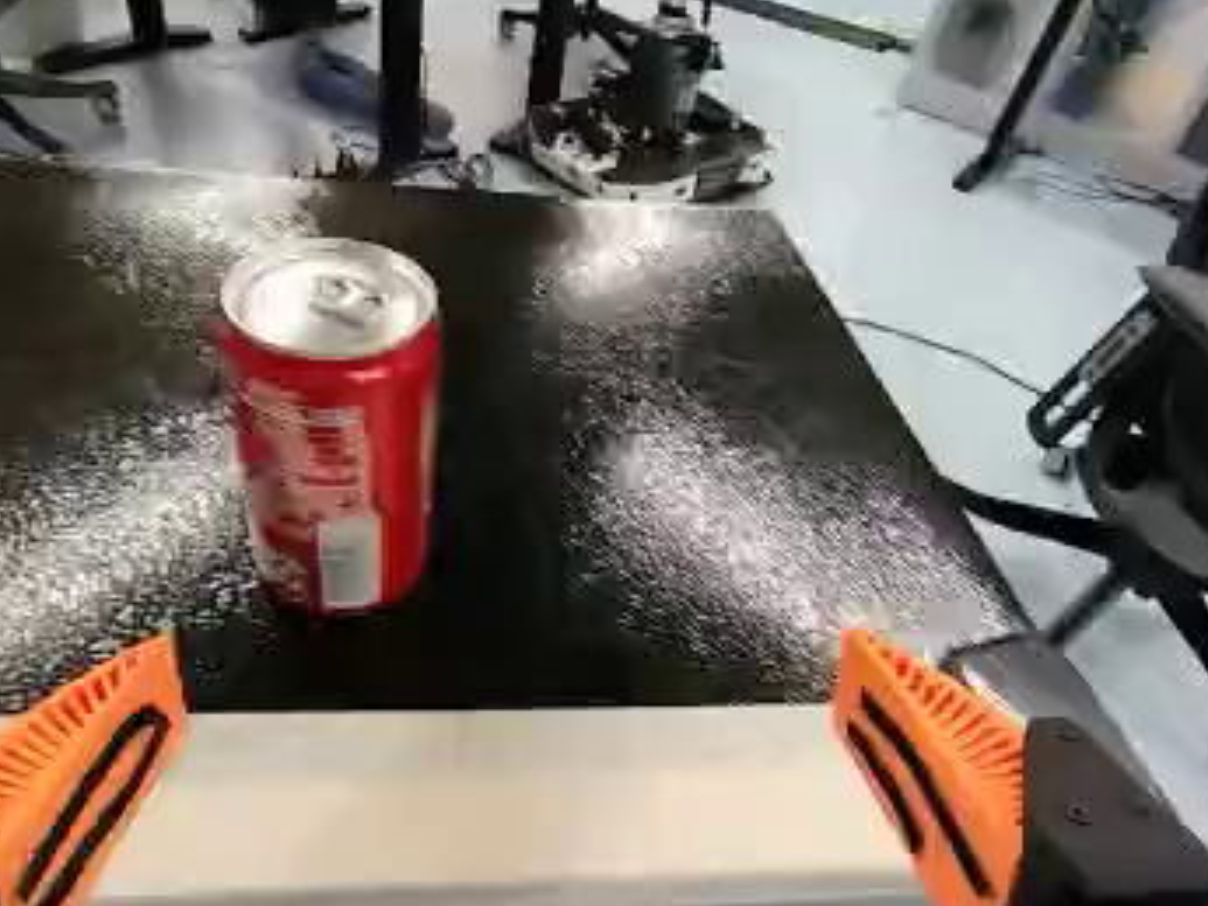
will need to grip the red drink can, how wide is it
5.6cm or so.
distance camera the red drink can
21.1cm, roughly.
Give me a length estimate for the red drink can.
11.2cm.
